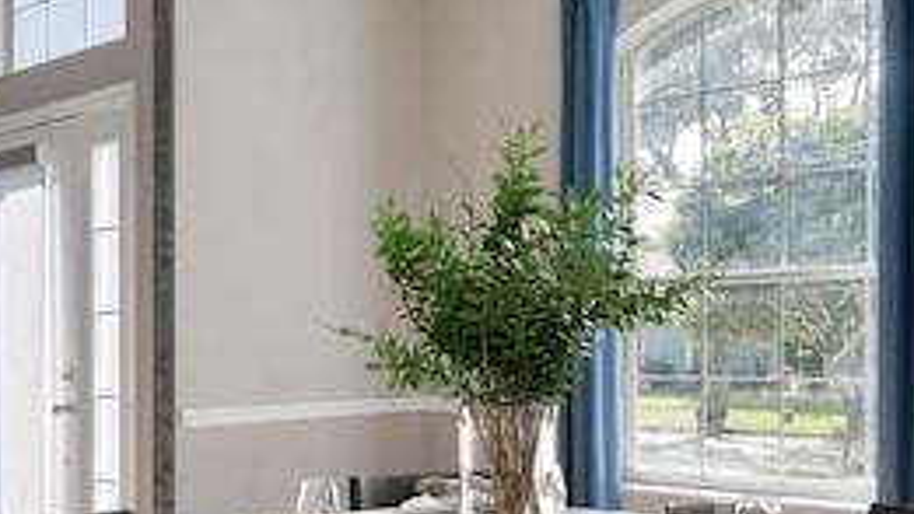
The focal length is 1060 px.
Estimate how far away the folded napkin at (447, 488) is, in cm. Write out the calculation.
Edge pixels: (415, 487), (487, 487)
Actual size ≈ 19.6 cm
Size in the image = 487 - 415 = 72 px
Depth = focal length * actual size / size in the image = 1060 * 19.6 / 72 = 288.6 cm
